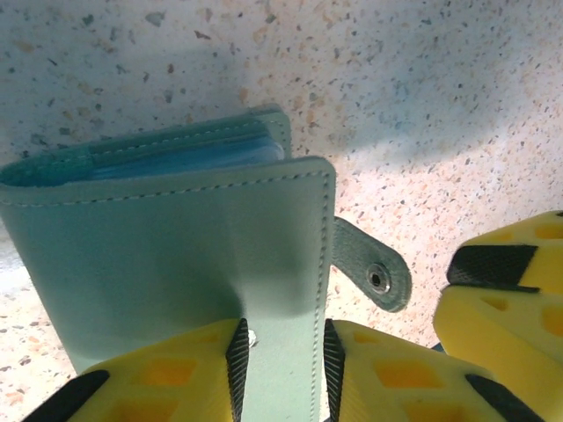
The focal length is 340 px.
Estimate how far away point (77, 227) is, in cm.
7.3
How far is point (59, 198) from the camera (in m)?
0.07
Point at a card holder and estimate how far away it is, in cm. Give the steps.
Position in the image: (137, 261)
Edge pixels: (26, 266), (328, 266)
Size in the image = 328 − 26 = 302 px
Actual size ≈ 7.3 cm
Depth = focal length × actual size / size in the image = 340 × 7.3 / 302 = 8.2 cm
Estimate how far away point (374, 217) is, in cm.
15.8
